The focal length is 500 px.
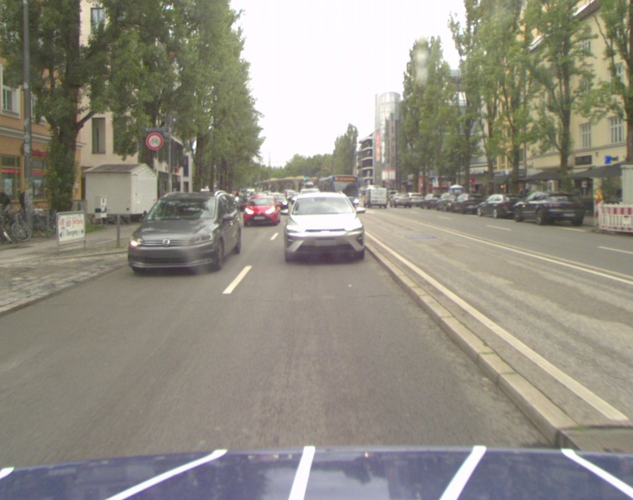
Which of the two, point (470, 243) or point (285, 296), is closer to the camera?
point (285, 296)

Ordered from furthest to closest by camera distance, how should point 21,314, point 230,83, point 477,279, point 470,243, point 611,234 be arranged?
point 230,83 > point 611,234 > point 470,243 > point 477,279 > point 21,314

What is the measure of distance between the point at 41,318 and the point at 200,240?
10.4 ft

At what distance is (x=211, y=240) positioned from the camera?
10.2 m

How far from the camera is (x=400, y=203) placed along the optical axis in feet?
166

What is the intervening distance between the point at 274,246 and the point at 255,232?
19.5 ft

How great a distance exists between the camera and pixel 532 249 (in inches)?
567

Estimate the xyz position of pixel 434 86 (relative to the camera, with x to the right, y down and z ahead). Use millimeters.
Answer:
(15118, -20949, 62563)

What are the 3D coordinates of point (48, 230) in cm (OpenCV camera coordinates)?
(-919, -69, 1722)

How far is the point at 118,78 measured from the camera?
57.8 ft

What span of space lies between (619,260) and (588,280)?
184 inches

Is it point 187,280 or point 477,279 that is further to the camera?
point 187,280

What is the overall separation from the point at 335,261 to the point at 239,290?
374cm

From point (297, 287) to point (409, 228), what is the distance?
12.2m

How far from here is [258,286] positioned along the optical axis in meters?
9.21

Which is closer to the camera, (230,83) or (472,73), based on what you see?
(230,83)

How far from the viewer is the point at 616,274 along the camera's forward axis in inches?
398

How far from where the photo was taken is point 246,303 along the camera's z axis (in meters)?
7.94

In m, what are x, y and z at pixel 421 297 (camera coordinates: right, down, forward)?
(1.54, 0.68, 7.53)

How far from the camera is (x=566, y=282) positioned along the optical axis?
28.0ft

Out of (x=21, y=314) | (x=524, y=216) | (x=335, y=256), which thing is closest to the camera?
(x=21, y=314)

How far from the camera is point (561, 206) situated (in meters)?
23.0

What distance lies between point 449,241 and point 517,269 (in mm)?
5327
